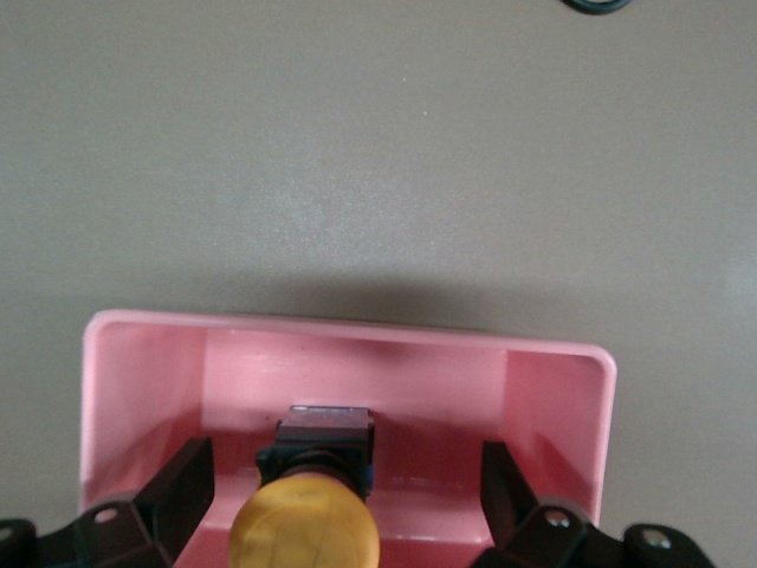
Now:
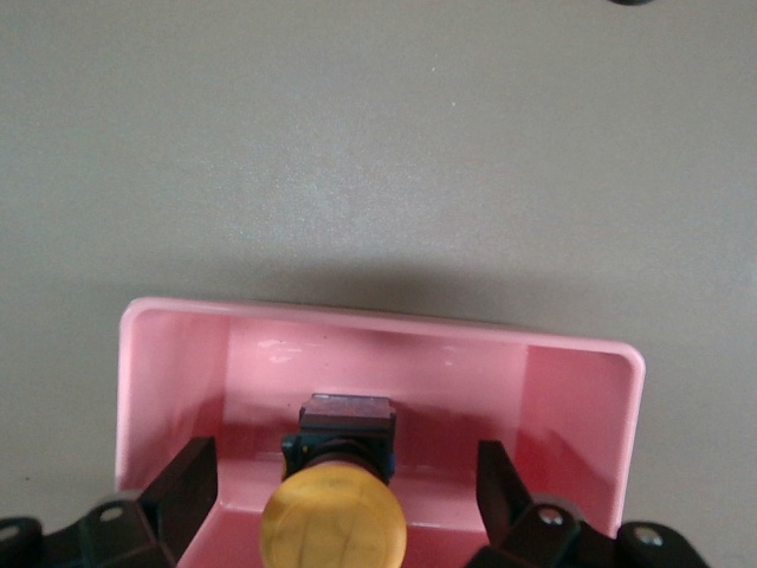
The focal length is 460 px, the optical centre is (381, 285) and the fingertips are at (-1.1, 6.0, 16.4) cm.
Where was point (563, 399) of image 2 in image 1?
[542, 403]
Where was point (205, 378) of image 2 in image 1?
[179, 390]
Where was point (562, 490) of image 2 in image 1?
[548, 494]
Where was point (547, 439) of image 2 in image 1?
[529, 444]
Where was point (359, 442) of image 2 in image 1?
[335, 453]
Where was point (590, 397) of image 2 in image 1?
[566, 400]
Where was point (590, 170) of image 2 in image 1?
[563, 176]
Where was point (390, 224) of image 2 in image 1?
[365, 233]
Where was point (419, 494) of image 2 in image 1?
[401, 506]
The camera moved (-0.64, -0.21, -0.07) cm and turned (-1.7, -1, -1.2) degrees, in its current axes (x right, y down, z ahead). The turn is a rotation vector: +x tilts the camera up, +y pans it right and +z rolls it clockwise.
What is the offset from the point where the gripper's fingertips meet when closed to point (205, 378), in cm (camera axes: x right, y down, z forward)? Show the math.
Match in image 1: (179, 390)
Lens distortion: small
Without the rotation = (179, 390) rotated by (1.7, 1, 1.2) degrees = (188, 371)
Shift in x = 188 - 205 = -17 px
Pixels from centre = 188 - 381 = -193 px
Depth = (focal length * move right - pixels from centre * move ahead) / shift = (460 * (-0.64) - (-193) * (-0.07)) / (-17) = (-294.4 - 13.51) / (-17) = -307.91 / (-17) = 18.1 cm
Right of the camera = (x - centre x) * depth / focal length = (205 - 381) * 18.1 / 460 = -6.9 cm
Down from the camera = (y - centre y) * depth / focal length = (378 - 285) * 18.1 / 460 = 3.7 cm
From the fingertips = (right, down, depth) - fingertips = (-6.9, 3.7, 18.1) - (-1.1, 6.0, 16.4) = (-5.8, -2.3, 1.7) cm
Is that point where the fingertips would close? no
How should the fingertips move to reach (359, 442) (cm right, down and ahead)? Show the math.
Match in image 1: (335, 453)
Lens distortion: small
Without the rotation = (335, 453) rotated by (1.7, 1, 1.2) degrees = (340, 437)
Shift in x = 340 - 359 = -19 px
Pixels from centre = 340 - 381 = -41 px
Depth = (focal length * move right - pixels from centre * move ahead) / shift = (460 * (-0.64) - (-41) * (-0.07)) / (-19) = (-294.4 - 2.87) / (-19) = -297.27 / (-19) = 15.6 cm
Right of the camera = (x - centre x) * depth / focal length = (359 - 381) * 15.6 / 460 = -0.7 cm
Down from the camera = (y - centre y) * depth / focal length = (442 - 285) * 15.6 / 460 = 5.3 cm
From the fingertips = (right, down, depth) - fingertips = (-0.7, 5.3, 15.6) - (-1.1, 6.0, 16.4) = (0.4, -0.7, -0.8) cm
Is that point where the fingertips would close? yes
